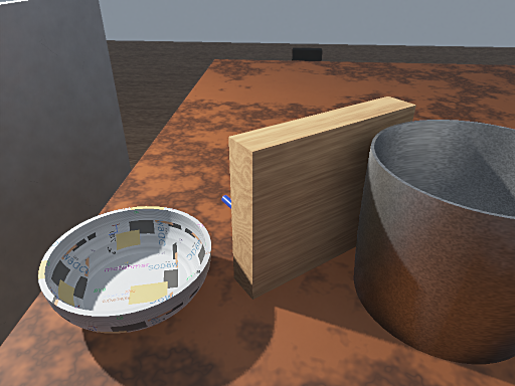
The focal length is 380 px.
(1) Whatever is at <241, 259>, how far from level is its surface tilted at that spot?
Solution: 90°.
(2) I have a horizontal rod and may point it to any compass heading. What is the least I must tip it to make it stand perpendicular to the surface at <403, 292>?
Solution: 3°.
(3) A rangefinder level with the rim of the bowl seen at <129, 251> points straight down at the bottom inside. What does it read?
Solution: 3 cm.
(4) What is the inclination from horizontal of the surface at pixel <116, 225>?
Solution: 76°.
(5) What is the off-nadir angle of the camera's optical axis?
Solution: 59°.
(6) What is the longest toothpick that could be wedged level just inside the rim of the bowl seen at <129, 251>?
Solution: 11 cm.
